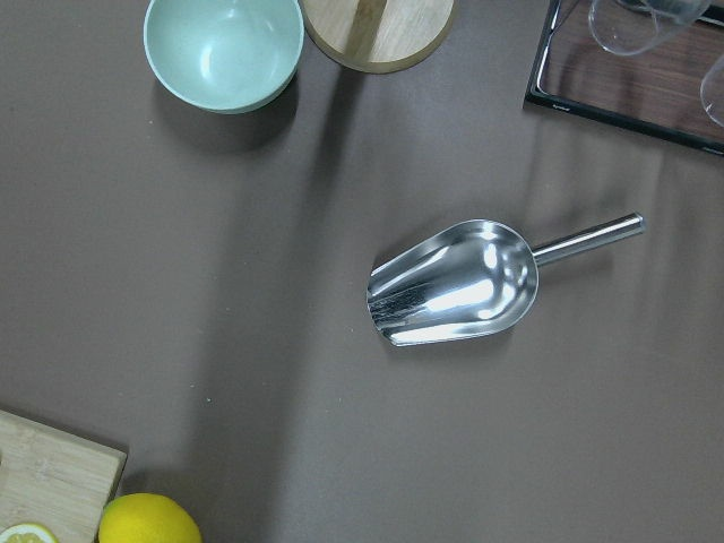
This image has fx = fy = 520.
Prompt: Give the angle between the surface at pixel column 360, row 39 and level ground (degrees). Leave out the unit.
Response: 3

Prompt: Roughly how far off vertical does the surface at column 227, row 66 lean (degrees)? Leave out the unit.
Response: 88

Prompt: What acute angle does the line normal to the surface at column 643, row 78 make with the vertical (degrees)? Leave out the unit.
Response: 1

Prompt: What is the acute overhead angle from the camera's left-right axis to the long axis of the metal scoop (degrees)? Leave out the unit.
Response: 26

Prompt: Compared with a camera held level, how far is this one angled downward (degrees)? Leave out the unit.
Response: 86

